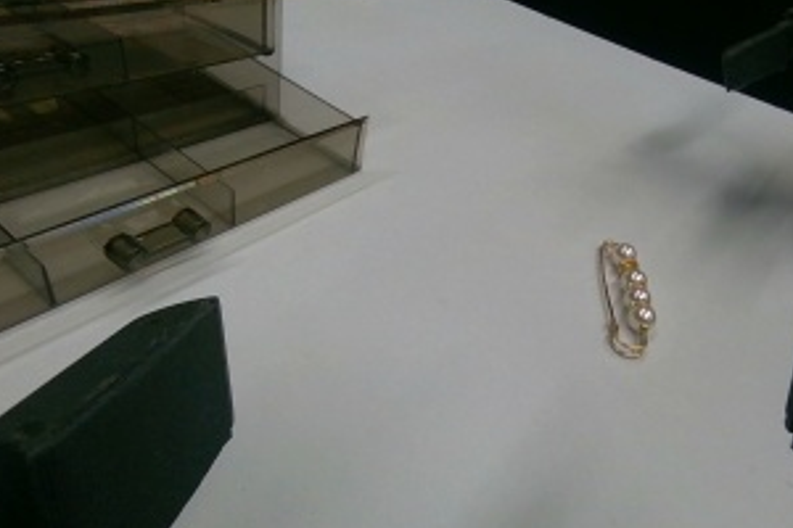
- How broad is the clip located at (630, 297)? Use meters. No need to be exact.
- around 0.02m
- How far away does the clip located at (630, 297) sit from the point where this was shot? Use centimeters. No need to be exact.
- around 25cm
